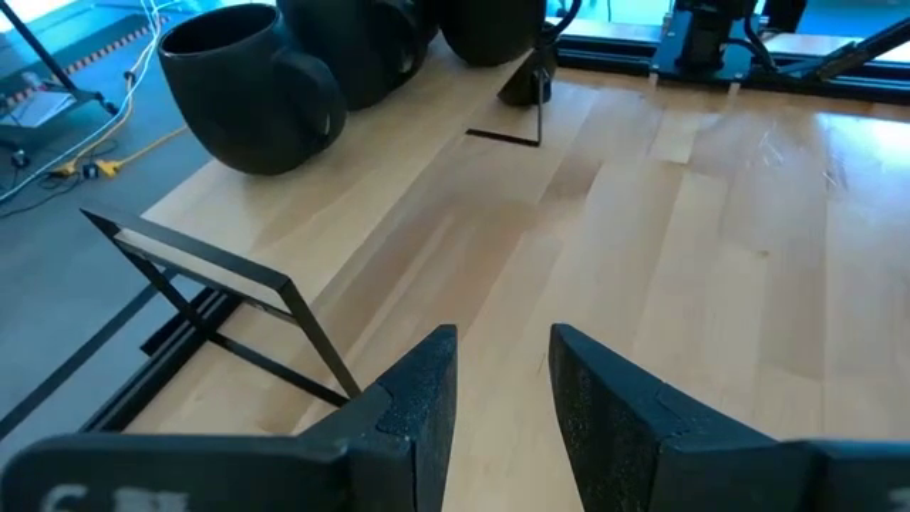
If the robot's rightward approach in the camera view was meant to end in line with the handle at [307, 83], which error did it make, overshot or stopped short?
Overshot.
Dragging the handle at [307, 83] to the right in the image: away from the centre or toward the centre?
Toward the centre.
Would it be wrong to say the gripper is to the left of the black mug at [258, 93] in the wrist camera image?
Yes.
